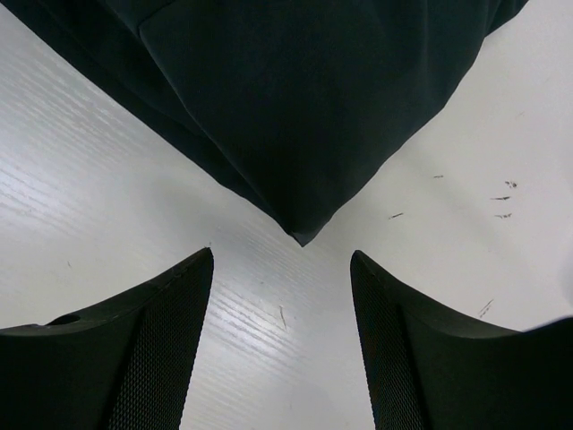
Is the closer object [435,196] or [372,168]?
[372,168]

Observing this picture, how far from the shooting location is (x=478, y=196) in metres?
0.235

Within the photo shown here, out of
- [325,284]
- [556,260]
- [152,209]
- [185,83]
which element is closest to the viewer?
[185,83]

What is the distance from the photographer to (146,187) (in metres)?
0.182

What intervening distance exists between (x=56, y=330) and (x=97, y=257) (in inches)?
5.18

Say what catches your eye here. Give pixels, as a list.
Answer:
- shorts (305, 134)

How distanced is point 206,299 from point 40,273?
4.11 inches

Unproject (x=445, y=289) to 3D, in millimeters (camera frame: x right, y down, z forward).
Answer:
(109, 56, 253)

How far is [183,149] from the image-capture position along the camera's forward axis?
0.178m

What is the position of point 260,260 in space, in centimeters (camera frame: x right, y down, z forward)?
(-2.1, 2.9, 21.0)

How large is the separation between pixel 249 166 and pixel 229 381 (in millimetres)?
157

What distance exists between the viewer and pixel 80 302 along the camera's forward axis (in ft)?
0.627

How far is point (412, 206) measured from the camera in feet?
0.738

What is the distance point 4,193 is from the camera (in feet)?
0.546

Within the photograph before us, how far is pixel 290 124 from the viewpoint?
0.485ft

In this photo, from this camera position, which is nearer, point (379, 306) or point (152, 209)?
point (379, 306)

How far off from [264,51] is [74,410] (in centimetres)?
12.5

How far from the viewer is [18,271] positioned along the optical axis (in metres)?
0.178
